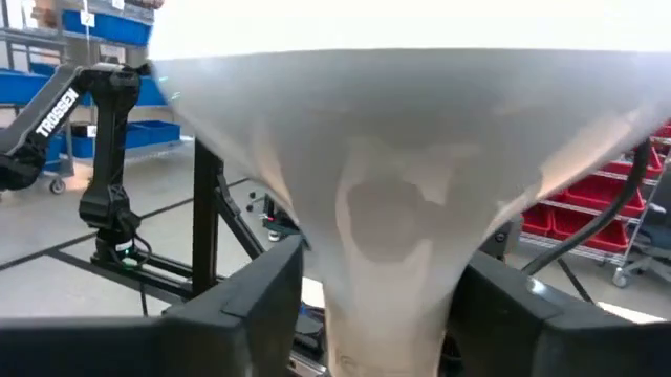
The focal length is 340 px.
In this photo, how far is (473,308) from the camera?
0.265ft

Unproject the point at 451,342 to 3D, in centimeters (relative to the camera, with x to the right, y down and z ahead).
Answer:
(6.3, 8.5, 18.7)

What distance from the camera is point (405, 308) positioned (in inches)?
3.04

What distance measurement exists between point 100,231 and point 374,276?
30.36 inches

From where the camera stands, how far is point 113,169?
639 mm

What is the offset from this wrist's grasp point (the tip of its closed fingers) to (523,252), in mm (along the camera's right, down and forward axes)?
(1628, 533, 2845)

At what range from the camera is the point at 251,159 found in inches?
2.47

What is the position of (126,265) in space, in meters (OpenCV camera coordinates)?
(-0.430, 0.153, 0.682)

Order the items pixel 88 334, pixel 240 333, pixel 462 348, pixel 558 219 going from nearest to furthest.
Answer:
pixel 88 334 → pixel 240 333 → pixel 462 348 → pixel 558 219

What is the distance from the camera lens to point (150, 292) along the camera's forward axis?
0.65 meters

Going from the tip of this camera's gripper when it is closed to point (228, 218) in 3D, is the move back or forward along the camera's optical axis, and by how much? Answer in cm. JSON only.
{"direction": "forward", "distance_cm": 46.2}

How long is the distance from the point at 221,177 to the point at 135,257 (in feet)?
1.04

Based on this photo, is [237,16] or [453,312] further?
[453,312]

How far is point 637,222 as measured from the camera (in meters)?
2.61

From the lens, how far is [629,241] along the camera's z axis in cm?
263.6

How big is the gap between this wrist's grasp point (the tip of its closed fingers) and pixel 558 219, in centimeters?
329.0

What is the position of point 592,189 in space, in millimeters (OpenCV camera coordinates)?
(2052, -10, 2686)

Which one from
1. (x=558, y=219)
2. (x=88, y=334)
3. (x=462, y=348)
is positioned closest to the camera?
(x=88, y=334)

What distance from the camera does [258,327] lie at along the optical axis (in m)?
0.06

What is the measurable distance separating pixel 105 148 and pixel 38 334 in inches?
28.37

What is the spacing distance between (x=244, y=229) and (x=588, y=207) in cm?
300.6

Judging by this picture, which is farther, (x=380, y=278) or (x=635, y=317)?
(x=635, y=317)

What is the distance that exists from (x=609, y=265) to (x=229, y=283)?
3684 millimetres

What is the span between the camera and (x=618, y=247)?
8.684 feet

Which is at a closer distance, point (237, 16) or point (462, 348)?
point (237, 16)

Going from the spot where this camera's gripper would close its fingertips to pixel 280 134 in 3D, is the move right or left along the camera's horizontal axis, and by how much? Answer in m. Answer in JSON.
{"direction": "left", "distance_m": 0.020}

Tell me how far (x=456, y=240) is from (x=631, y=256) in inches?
145.05
